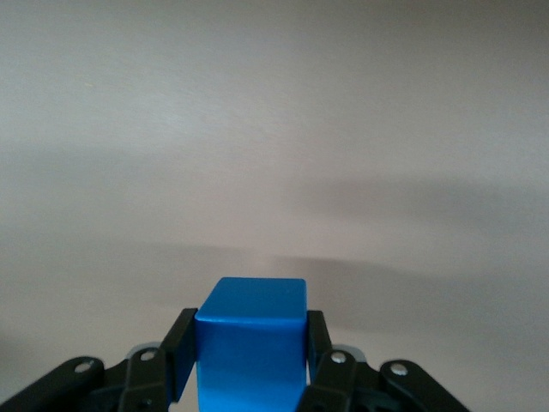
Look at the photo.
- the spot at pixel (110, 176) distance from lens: 27 centimetres.
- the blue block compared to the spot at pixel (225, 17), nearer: The blue block.
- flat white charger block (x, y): Not in this picture.
